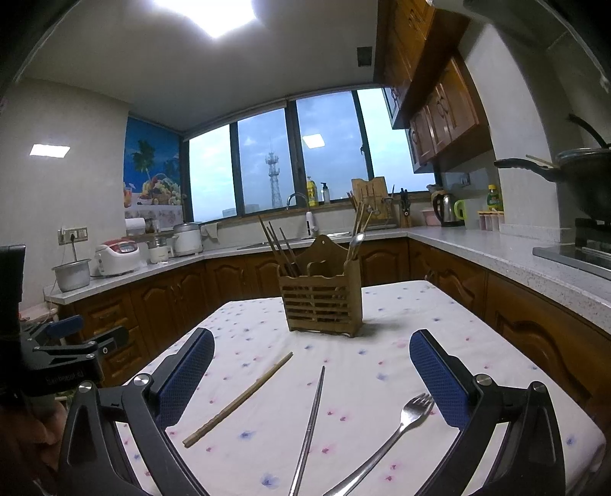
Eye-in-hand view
Question: Who's farther from the camera here, pixel column 220, row 237 or the wooden chopstick @ column 239, row 401?
Answer: pixel column 220, row 237

Question: metal chopstick visible?
Answer: yes

Question: What's the depth to pixel column 134, row 178?
Answer: 1.55 m

Question: Check: pixel column 172, row 271 nearer than 0.88 m to camera?
Answer: no

